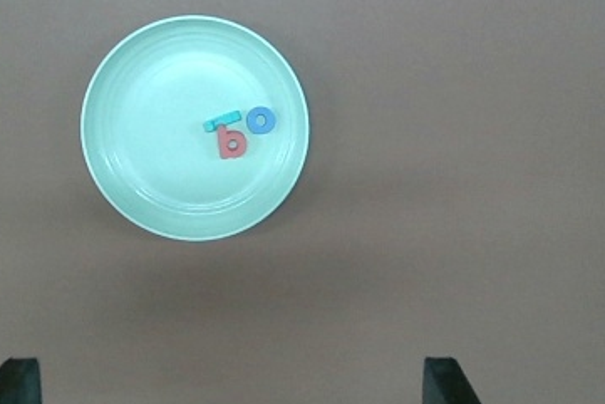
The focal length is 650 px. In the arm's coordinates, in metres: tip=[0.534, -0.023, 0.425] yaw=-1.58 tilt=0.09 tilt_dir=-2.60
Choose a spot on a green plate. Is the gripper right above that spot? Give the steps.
Green plate: at (186, 71)
Spot straight below the gripper: (242, 121)
Offset right in the image ≈ -0.048 m
Offset up in the image ≈ 0.047 m
Image right, in the arm's axes = (cos(yaw), sin(yaw)) = (cos(-1.58), sin(-1.58)) = (-0.009, -1.000)
Image up, in the arm's axes = (-sin(yaw), cos(yaw)) = (1.000, -0.009)
Move = offset right × image right + offset up × image up = -0.048 × (-0.009, -1.000) + 0.047 × (1.000, -0.009) = (0.047, 0.048) m
New position = tip + move = (0.534, -0.023) + (0.047, 0.048) = (0.581, 0.025) m
Length of the move = √(0.047² + 0.048²) = 0.067 m
Lined up (within 0.02 m)? 0.067 ≥ 0.02, so no
